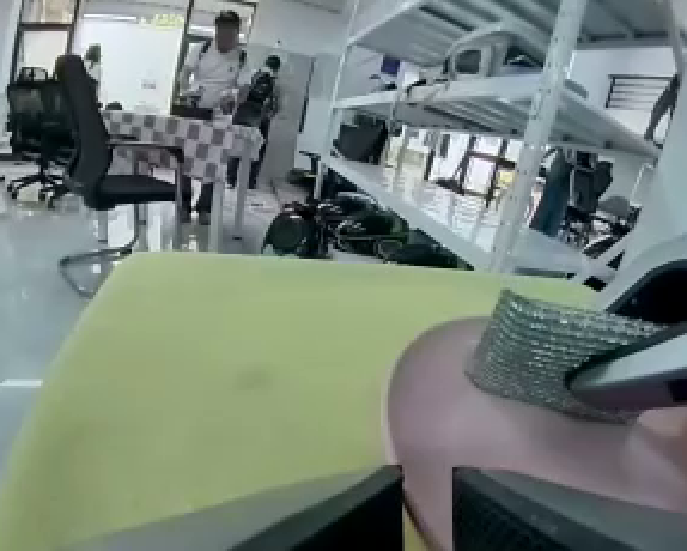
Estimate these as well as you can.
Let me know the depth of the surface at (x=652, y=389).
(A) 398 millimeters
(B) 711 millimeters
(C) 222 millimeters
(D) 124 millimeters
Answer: D
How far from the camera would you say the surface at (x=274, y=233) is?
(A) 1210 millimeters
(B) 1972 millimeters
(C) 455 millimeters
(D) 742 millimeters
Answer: B
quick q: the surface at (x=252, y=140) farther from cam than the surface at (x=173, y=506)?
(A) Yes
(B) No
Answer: A
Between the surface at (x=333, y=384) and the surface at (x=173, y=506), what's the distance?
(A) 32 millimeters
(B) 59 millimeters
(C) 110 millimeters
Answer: C
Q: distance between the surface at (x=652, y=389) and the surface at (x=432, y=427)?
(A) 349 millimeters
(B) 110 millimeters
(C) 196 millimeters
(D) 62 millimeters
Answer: B
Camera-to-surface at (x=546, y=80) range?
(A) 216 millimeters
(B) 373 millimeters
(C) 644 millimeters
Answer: C
